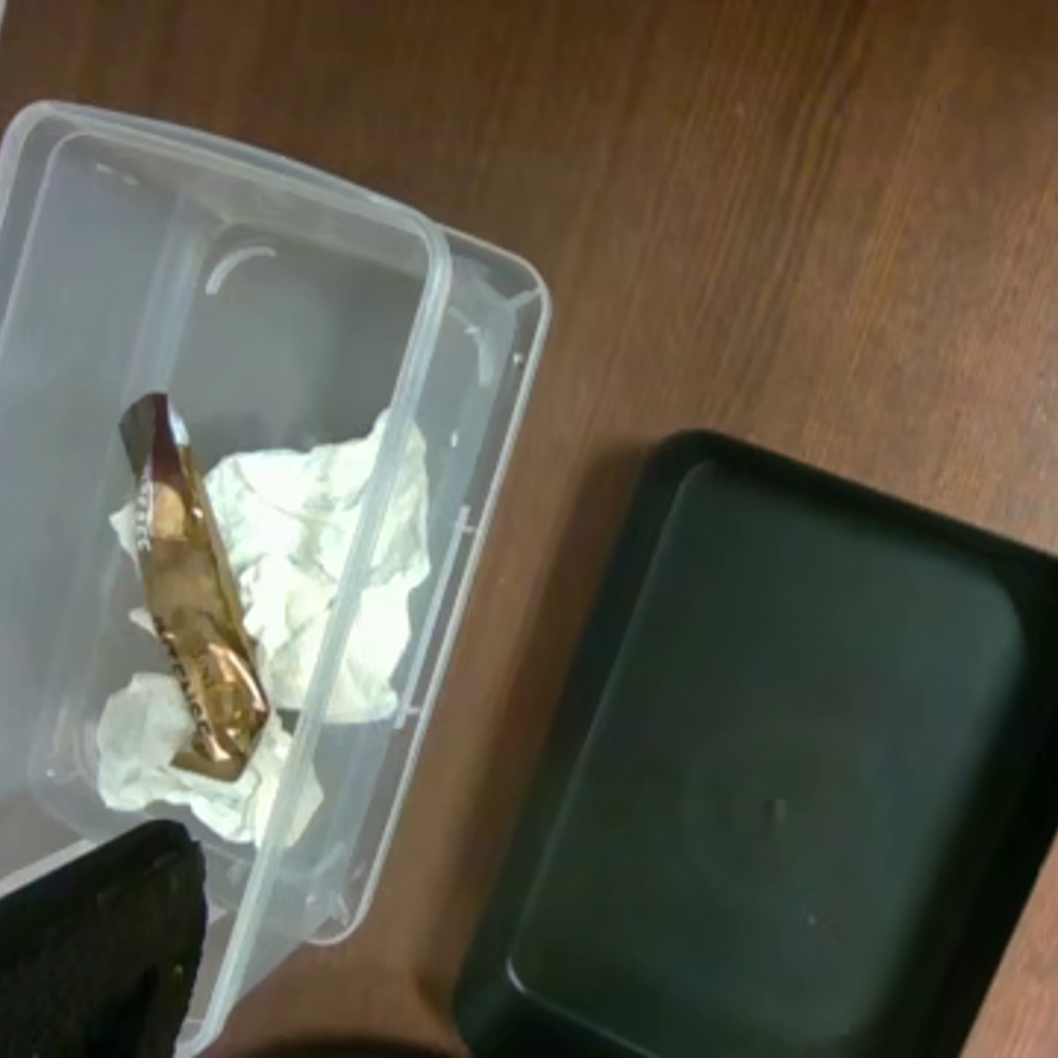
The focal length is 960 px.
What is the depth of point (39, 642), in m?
0.440
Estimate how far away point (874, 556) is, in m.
0.381
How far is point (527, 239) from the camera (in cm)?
41.4
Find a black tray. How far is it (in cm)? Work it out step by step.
Location: (847, 674)
Endpoints: (553, 729), (1025, 901)
Apparent size = √((1025 - 553)² + (901 - 729)²) = 502 px
True size ≈ 20.2 cm
Distance = focal length × true size / apparent size = 960 × 20.2 / 502 = 38.6 cm
